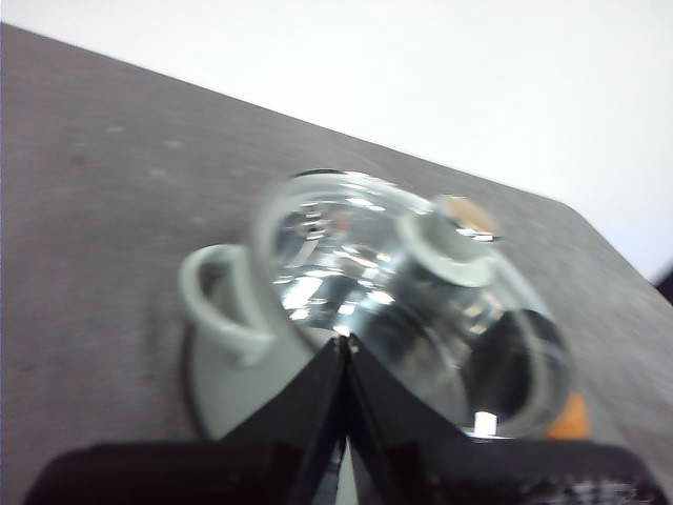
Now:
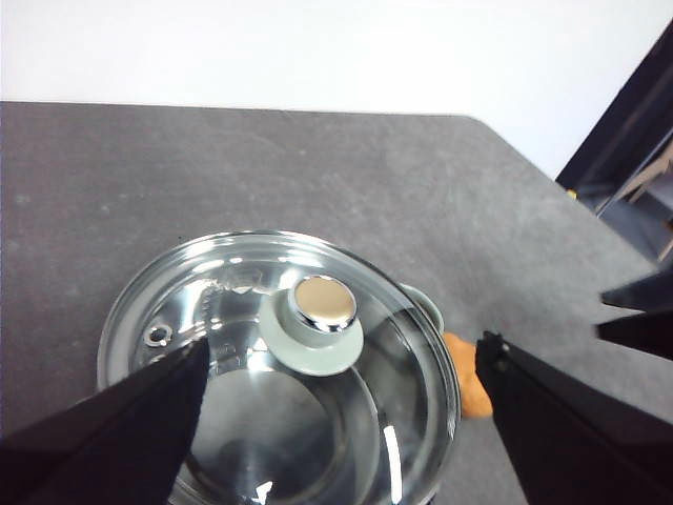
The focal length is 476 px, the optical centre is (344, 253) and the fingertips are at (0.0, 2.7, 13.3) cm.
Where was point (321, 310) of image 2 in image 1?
[468, 223]
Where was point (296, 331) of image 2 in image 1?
[442, 237]
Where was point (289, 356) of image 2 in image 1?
[429, 258]
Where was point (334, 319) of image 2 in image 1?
[479, 232]
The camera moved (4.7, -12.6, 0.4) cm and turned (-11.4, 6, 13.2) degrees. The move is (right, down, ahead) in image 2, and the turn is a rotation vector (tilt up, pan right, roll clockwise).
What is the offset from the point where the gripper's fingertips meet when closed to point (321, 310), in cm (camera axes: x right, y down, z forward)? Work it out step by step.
Match in image 1: (468, 223)
Lens distortion: small
With the camera's turn undone = (468, 223) rotated by (11.4, -6, -13.2) degrees = (399, 105)
Shift in y = 105 - 310 = -205 px
Pixels from centre = 105 - 253 = -148 px
Depth = (focal length · move down - pixels from centre · move ahead) / shift = (476 · (-12.6) - (-148) · 0.4) / (-205) = (-5997.6 - (-59.2)) / (-205) = -5938.4 / (-205) = 29.0 cm
Right of the camera = (x - centre x) · depth / focal length = (321 - 344) · 29.0 / 476 = -1.4 cm
Down from the camera = (y - centre y) · depth / focal length = (310 - 253) · 29.0 / 476 = 3.5 cm
Offset = (right, down, depth) - fingertips = (-1.4, 3.5, 29.0) - (0.0, 2.7, 13.3) = (-1.4, 0.8, 15.7) cm
Is that point where the fingertips would close? no
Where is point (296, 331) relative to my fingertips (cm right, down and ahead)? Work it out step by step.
Match in image 1: (442, 237)
Lens distortion: small
With the camera's turn undone = (442, 237) rotated by (11.4, -6, -13.2) degrees = (376, 125)
Shift in y = 125 - 331 = -206 px
Pixels from centre = 125 - 253 = -128 px
Depth = (focal length · move down - pixels from centre · move ahead) / shift = (476 · (-12.6) - (-128) · 0.4) / (-206) = (-5997.6 - (-51.2)) / (-206) = -5946.4 / (-206) = 28.9 cm
Right of the camera = (x - centre x) · depth / focal length = (296 - 344) · 28.9 / 476 = -2.9 cm
Down from the camera = (y - centre y) · depth / focal length = (331 - 253) · 28.9 / 476 = 4.7 cm
Offset = (right, down, depth) - fingertips = (-2.9, 4.7, 28.9) - (0.0, 2.7, 13.3) = (-2.9, 2.0, 15.6) cm
Is that point where the fingertips would close? no
